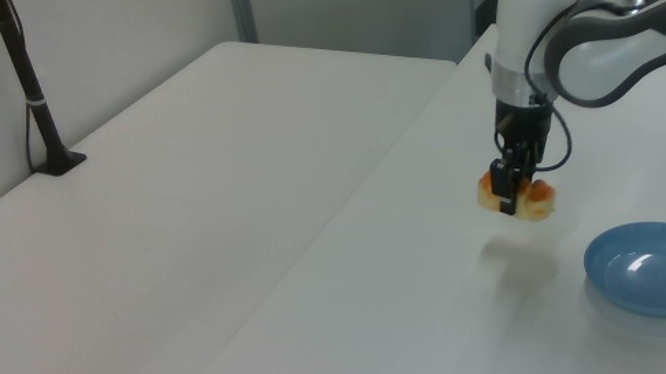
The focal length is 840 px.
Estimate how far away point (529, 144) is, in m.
1.12
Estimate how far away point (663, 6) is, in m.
0.85
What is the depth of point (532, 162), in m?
1.16
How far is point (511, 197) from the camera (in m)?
1.15
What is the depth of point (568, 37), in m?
0.89
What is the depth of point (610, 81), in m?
0.90
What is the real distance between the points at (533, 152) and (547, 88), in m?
0.13
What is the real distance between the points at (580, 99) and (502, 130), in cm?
18.0
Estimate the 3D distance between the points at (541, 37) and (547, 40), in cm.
0.9
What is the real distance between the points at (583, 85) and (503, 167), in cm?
20.4
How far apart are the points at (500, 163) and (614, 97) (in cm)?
20.8
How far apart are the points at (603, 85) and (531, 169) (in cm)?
28.6
